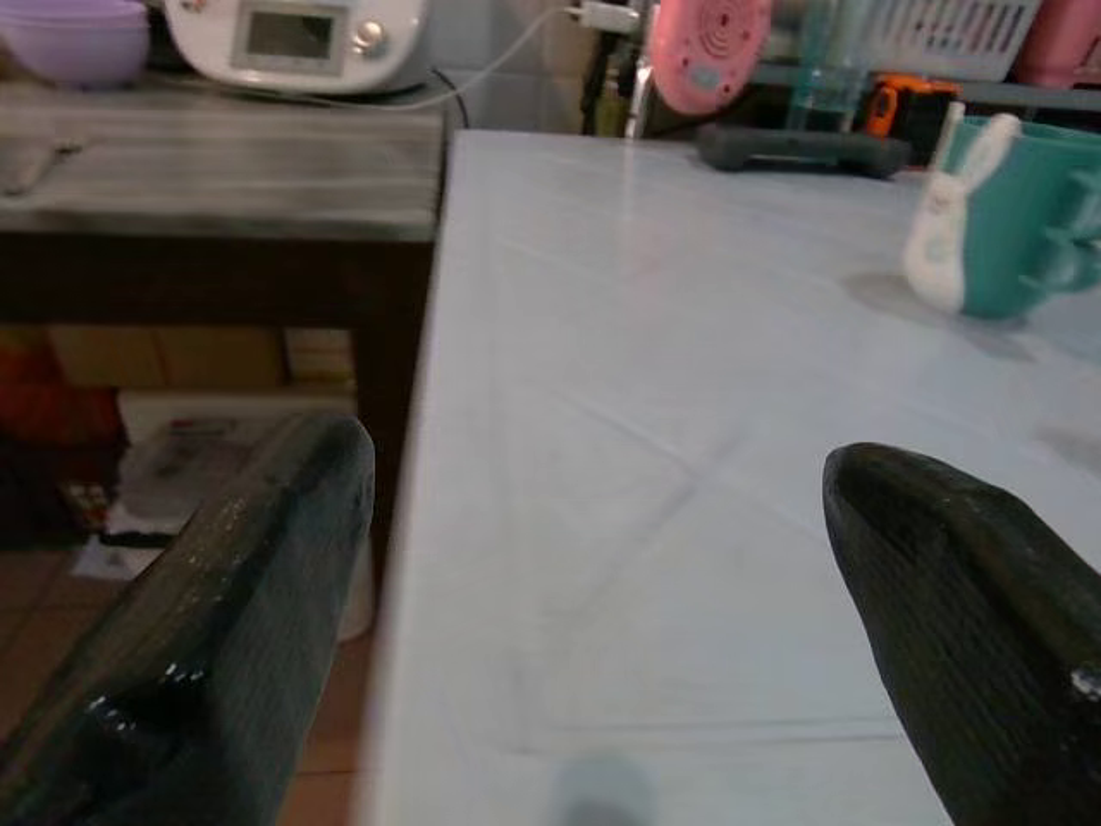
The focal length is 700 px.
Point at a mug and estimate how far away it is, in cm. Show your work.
Location: (1019, 240)
Endpoints: (991, 319), (1028, 122)
Apparent size = √((1028 - 991)² + (319 - 122)²) = 200 px
Real size ≈ 9.6 cm
Distance = focal length · real size / apparent size = 700 · 9.6 / 200 = 33.6 cm
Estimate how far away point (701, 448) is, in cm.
24.1
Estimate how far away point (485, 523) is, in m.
0.20
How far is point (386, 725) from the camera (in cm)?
14.1
